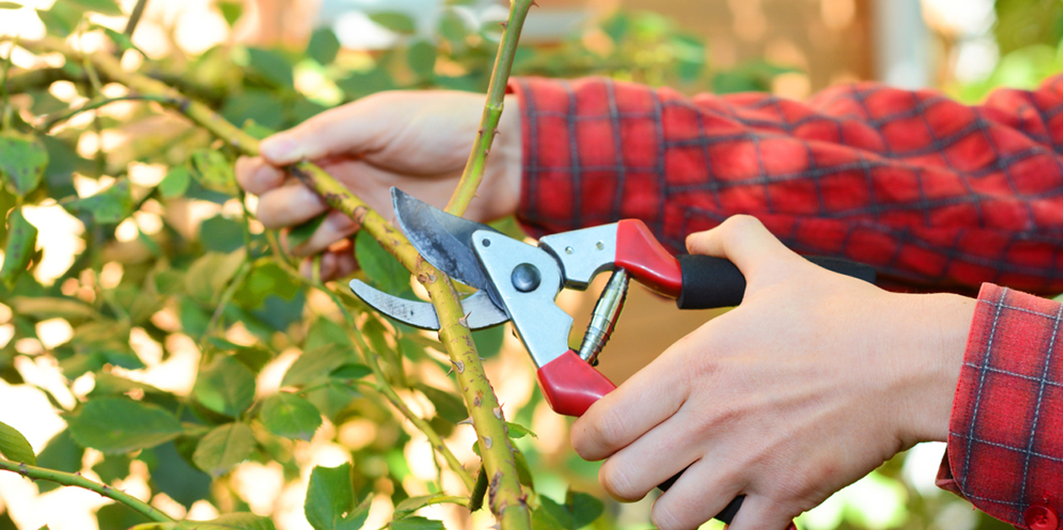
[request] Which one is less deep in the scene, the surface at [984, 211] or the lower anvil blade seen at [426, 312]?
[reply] lower anvil blade seen at [426, 312]
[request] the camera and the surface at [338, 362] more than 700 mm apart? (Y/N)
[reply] N
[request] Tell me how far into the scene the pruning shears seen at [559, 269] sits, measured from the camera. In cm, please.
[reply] 33.1
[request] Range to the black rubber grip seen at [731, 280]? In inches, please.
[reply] 12.5
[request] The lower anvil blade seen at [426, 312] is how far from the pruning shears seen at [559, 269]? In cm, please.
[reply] 5.6
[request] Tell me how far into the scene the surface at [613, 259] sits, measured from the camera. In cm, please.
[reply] 32.5
